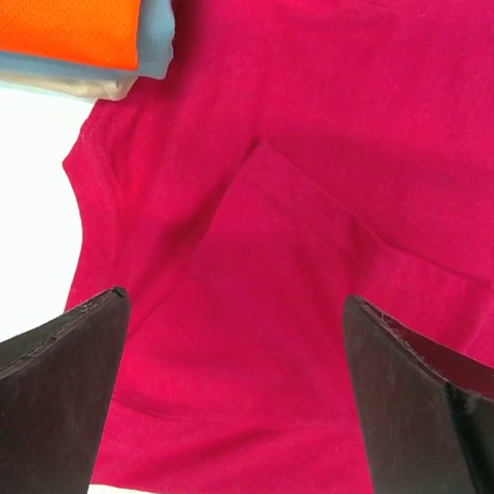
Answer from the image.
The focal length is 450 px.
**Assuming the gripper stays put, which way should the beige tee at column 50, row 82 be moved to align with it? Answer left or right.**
Right

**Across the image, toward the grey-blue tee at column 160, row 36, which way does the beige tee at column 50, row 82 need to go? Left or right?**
Right

